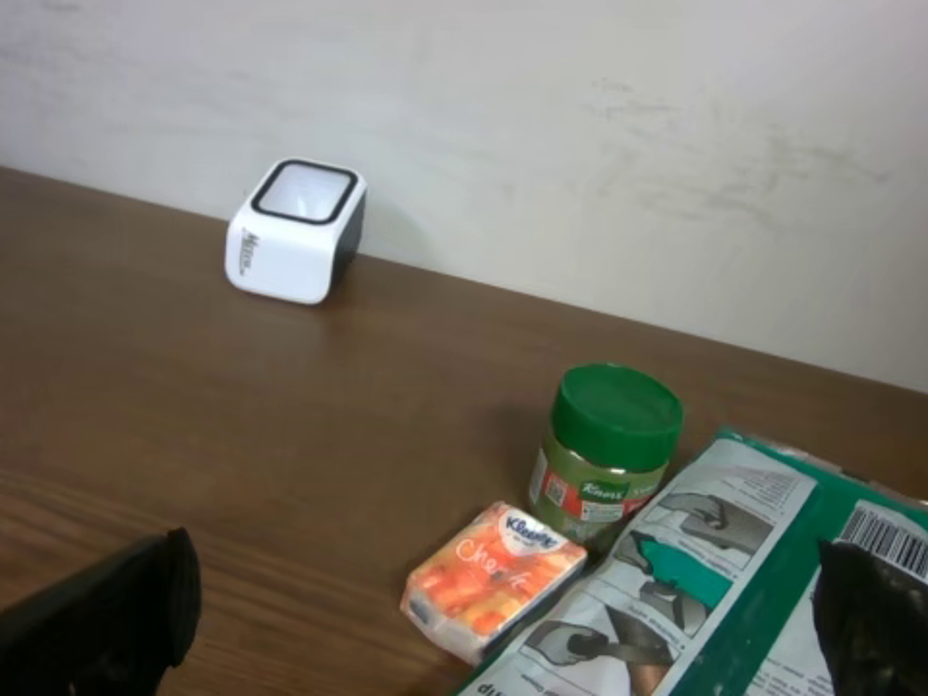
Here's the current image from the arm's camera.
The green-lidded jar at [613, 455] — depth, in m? 0.304
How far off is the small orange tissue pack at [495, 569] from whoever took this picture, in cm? 28.7
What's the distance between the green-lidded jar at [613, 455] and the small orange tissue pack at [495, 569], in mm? 77
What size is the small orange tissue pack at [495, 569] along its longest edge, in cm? 7.8
